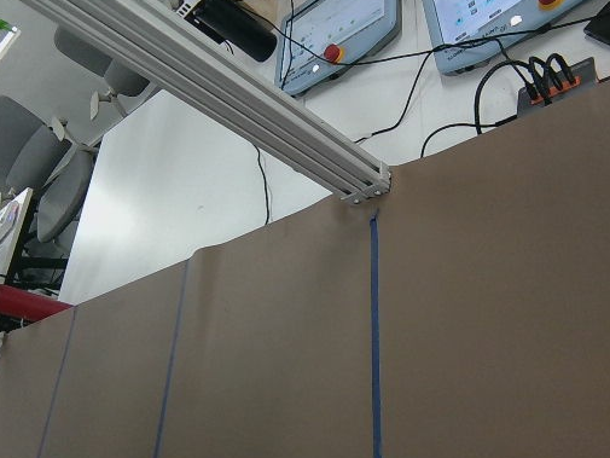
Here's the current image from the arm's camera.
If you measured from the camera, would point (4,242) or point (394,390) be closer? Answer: Point (394,390).
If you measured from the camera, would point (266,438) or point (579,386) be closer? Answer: Point (579,386).
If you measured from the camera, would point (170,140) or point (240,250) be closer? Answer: Point (240,250).
